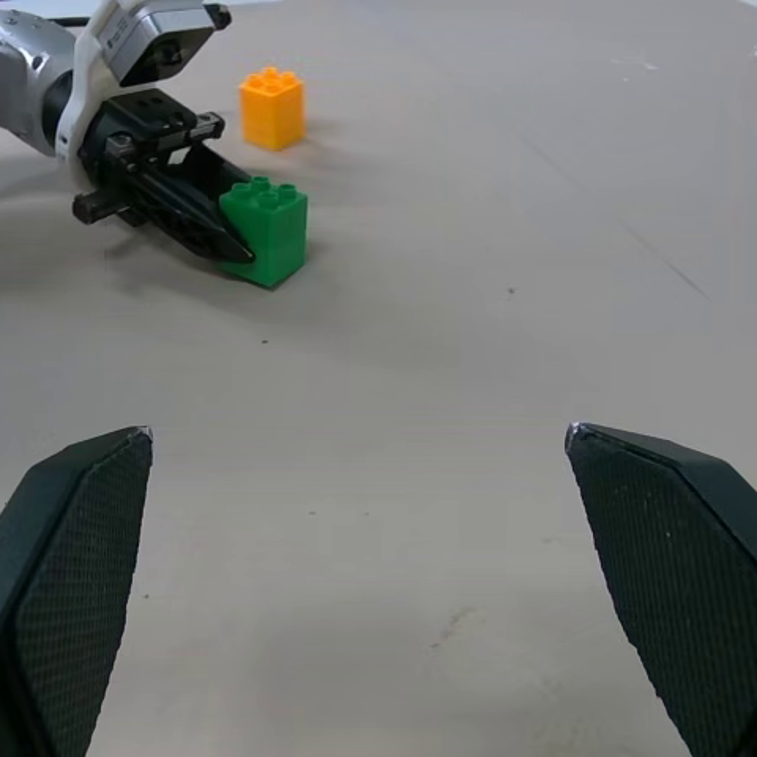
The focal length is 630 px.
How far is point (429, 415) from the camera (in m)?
0.24
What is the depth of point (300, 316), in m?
0.29
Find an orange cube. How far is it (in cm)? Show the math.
Pixel: (273, 108)
Edges: (272, 67), (272, 150)
Size in the image = 150 - 67 = 83 px
Physical size ≈ 5.1 cm
Depth = focal length × physical size / size in the image = 630 × 5.1 / 83 = 38.7 cm
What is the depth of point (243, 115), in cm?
40.9
